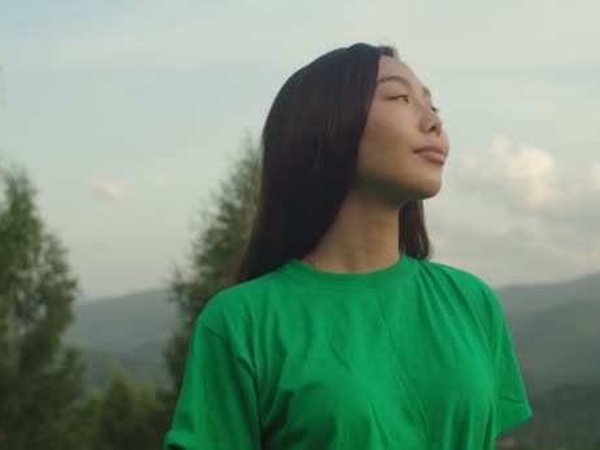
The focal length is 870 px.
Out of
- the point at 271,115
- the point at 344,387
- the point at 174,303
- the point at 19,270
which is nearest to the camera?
the point at 344,387

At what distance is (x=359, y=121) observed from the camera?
254cm

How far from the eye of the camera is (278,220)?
272 cm

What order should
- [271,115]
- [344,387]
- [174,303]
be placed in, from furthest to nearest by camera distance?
[174,303] → [271,115] → [344,387]

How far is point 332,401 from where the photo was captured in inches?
88.5

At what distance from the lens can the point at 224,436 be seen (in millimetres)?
2319

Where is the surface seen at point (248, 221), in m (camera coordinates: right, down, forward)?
(-1.16, -0.07, 19.52)

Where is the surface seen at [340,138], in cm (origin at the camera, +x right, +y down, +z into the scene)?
(12, -25, 254)

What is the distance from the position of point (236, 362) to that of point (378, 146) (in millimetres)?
741

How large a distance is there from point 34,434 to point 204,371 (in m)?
26.5

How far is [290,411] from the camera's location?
2.26 meters

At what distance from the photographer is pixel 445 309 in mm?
2593

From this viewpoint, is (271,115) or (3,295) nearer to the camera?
(271,115)

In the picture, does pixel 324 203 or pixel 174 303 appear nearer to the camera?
pixel 324 203

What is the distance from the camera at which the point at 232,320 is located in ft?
7.95

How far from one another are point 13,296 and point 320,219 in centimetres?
2456

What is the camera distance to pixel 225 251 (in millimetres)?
20853

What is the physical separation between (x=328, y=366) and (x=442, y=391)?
0.33 metres

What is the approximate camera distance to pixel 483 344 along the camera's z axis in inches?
103

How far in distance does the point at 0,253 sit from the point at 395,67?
2269cm

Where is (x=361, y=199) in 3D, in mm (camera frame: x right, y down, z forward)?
(185, -78, 2637)

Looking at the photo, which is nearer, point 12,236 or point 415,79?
point 415,79
